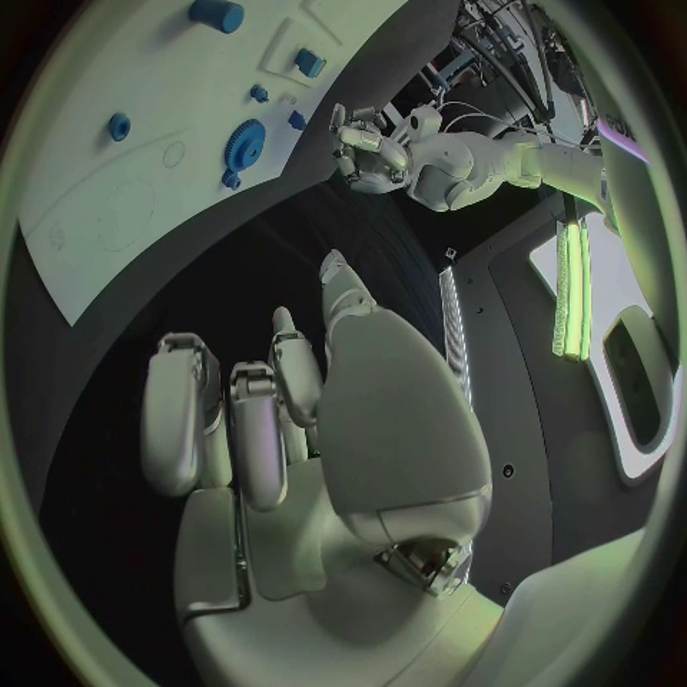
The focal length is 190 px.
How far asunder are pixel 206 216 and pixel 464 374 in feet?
6.299

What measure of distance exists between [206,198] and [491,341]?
2108 mm

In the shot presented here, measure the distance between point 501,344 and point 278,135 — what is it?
2.017 meters

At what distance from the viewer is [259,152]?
0.642 feet

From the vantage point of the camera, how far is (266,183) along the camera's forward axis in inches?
13.24

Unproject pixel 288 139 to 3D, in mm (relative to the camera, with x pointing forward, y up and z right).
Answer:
(256, 279, -85)

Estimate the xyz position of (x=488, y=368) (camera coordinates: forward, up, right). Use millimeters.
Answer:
(1396, -181, 1327)

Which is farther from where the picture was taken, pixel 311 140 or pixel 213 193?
pixel 311 140

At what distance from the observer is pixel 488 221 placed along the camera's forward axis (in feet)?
6.840

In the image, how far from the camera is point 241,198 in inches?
11.62

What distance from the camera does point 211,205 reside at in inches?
8.56

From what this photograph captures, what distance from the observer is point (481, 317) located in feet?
5.698

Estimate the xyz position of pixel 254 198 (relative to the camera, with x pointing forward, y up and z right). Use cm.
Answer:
(33.7, 24.0, -17.4)

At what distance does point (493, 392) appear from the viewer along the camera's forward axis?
4.132 ft

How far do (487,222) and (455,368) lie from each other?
1966 millimetres

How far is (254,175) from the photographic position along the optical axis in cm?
26.1

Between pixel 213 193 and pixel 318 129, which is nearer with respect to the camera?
pixel 213 193

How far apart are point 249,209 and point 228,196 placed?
0.132 meters

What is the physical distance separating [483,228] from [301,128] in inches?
122.10

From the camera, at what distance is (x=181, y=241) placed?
0.218m
